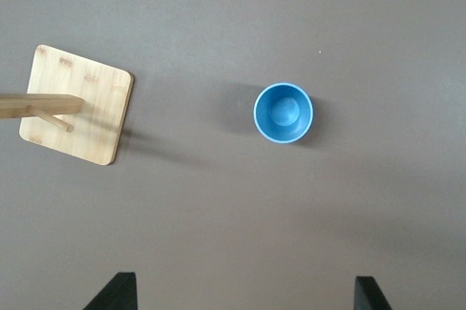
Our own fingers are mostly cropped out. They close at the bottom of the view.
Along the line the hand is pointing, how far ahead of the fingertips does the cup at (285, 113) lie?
The cup at (285, 113): 427mm.

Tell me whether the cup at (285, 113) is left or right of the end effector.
Right, that's it.

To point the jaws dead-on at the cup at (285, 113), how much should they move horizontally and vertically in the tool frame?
Go 34mm to the right and 94mm up.

